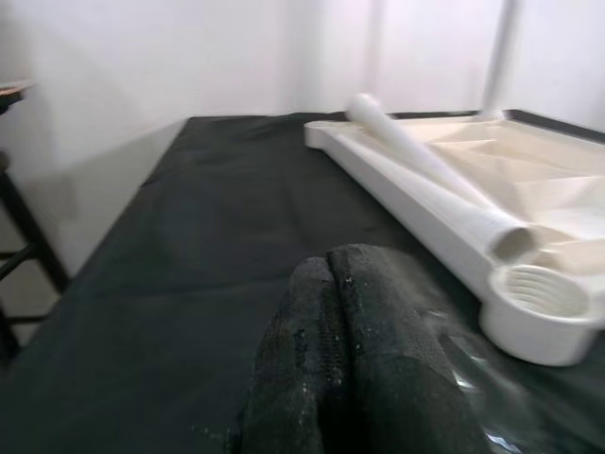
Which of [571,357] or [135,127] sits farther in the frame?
[135,127]

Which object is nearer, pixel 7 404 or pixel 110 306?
pixel 7 404

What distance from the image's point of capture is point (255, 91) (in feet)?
2.714

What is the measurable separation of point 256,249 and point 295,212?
0.250ft

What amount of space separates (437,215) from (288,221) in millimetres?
148

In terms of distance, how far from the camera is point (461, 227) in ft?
0.948

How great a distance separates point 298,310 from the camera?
70mm

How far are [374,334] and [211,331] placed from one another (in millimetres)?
223

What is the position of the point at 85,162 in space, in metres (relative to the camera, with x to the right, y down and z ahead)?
(-0.500, -0.142, 0.852)

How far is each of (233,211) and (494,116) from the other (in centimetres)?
48.2

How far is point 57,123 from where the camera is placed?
810 millimetres

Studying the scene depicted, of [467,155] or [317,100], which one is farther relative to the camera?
[317,100]

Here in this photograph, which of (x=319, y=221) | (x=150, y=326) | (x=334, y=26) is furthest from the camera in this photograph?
(x=334, y=26)

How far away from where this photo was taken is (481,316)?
256mm

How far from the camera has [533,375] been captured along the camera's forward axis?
0.220 metres

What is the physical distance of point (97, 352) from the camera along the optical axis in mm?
249

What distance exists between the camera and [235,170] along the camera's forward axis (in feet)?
1.760

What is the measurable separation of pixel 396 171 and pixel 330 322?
346mm

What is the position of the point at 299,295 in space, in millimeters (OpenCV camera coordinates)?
(-2, 13, 74)

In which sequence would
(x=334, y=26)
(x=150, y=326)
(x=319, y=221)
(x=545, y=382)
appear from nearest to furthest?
(x=545, y=382) < (x=150, y=326) < (x=319, y=221) < (x=334, y=26)

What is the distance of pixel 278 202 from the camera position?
43.3cm

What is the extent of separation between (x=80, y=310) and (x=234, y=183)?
0.254 meters

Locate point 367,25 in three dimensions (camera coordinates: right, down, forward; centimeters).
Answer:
(12.0, -41.2, 78.6)
